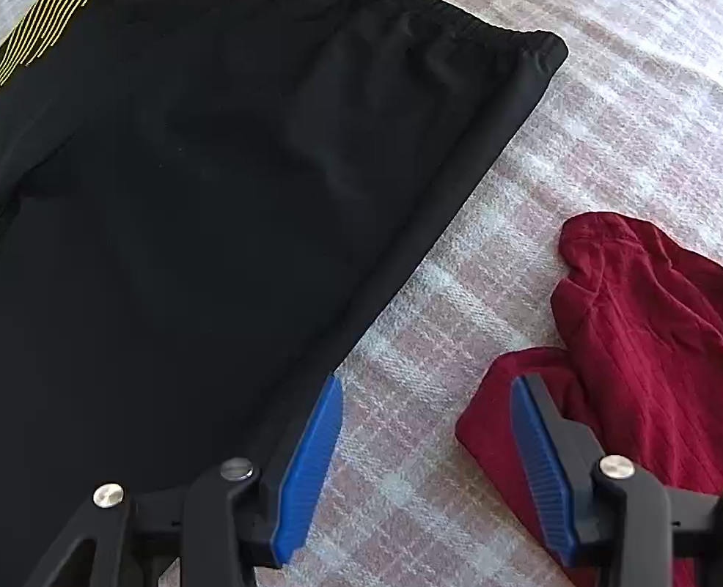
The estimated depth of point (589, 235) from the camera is 17.8 centimeters.
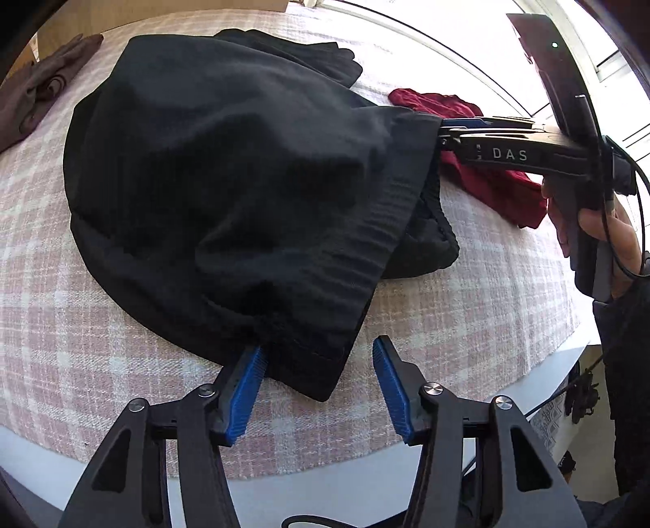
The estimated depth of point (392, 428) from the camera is 16.3 centimeters.
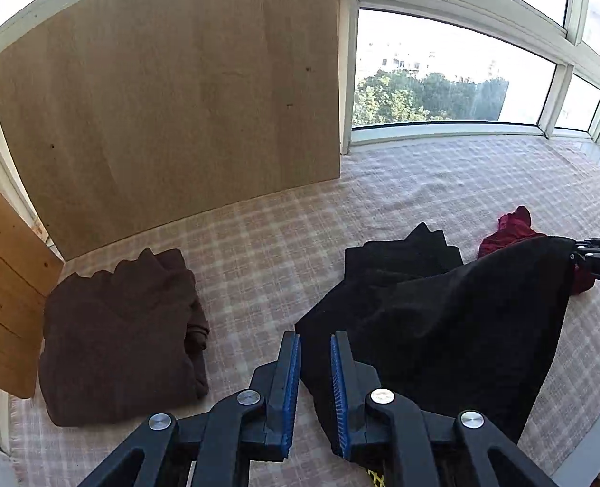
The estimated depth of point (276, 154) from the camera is 46.3 centimeters.
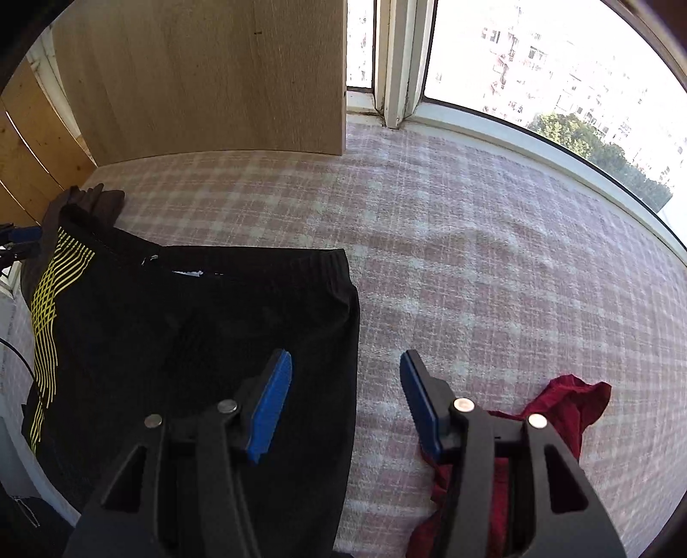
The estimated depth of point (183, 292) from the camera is 19.7 centimeters.
